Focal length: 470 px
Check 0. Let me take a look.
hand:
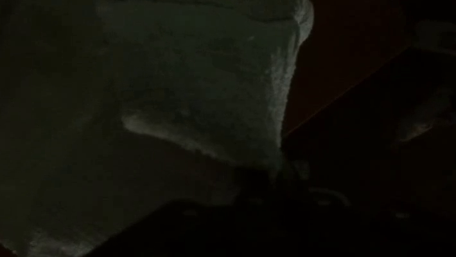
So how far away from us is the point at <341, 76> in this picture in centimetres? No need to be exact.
43
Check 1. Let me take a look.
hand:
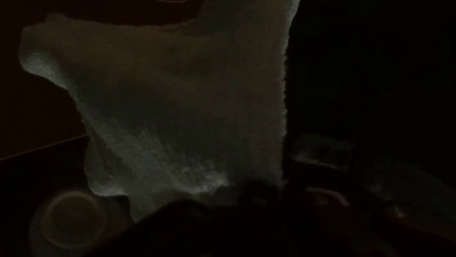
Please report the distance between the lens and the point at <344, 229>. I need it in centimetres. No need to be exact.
11
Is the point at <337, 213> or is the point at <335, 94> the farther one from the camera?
point at <335, 94>
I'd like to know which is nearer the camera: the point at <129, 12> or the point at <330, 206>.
point at <330, 206>
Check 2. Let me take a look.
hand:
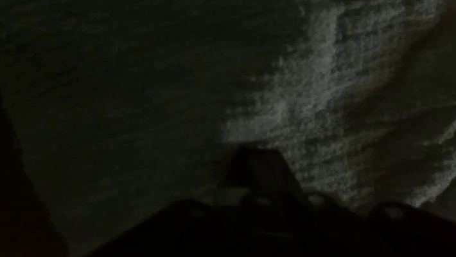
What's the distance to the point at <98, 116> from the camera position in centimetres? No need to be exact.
17
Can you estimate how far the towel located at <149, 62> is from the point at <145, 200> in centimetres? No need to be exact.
5
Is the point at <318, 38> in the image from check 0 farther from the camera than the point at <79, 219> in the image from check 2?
yes
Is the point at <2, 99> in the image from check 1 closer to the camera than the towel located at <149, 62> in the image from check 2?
no
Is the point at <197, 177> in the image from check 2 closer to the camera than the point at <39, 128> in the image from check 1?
yes
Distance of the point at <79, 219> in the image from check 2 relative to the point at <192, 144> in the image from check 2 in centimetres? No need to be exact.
5
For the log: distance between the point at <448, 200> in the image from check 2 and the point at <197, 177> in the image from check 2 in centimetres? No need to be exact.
12
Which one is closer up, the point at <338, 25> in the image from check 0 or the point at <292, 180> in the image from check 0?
point at <292, 180> in the image from check 0
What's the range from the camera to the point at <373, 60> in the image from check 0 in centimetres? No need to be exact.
44
